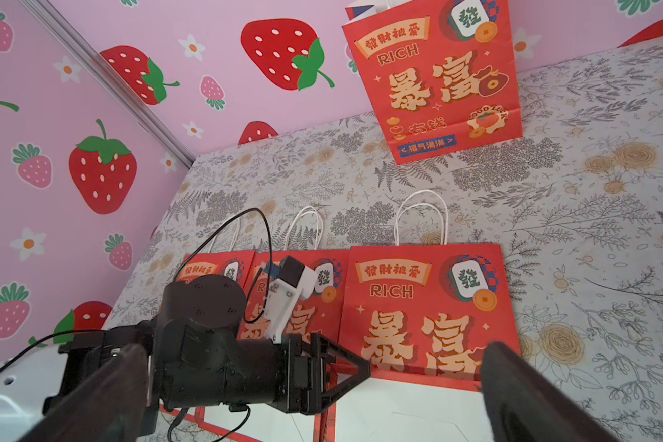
Seen from the hand camera, aiming at the paper located at (409, 431) calls for a shift down.
Laterally, the paper located at (409, 431) lies away from the gripper tips by 0.11 m to the right.
The approach depth from the fingertips to the paper located at (409, 431) is about 0.16 m.
